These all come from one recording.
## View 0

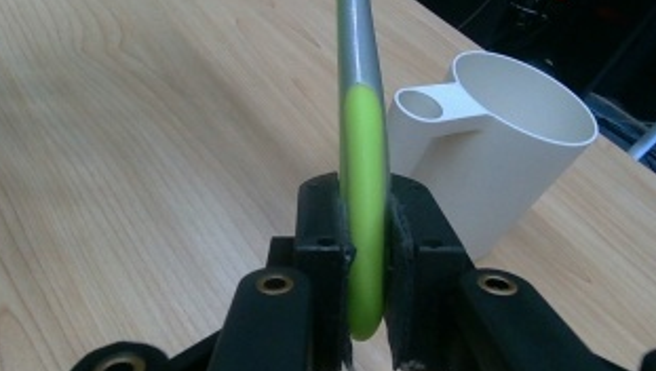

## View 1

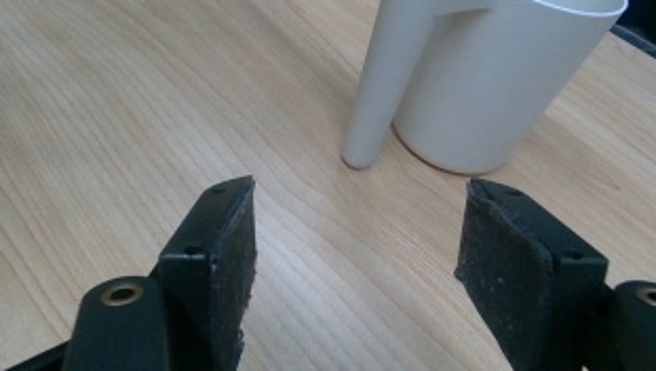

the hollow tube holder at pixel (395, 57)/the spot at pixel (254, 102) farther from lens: spot at pixel (254, 102)
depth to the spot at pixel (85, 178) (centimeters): 19.7
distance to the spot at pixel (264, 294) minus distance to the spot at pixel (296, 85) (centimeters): -8.9
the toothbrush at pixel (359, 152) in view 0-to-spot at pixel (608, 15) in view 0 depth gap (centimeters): 153.8
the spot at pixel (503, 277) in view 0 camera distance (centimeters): 7.3
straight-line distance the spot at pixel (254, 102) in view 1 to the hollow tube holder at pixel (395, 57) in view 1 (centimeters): 9.8
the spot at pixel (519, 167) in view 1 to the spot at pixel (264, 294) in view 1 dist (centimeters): 16.6
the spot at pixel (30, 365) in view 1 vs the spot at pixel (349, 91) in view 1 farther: spot at pixel (349, 91) in view 1
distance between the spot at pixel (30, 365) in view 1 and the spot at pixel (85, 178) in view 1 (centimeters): 15.1
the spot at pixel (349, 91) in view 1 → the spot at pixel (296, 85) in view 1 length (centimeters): 3.2
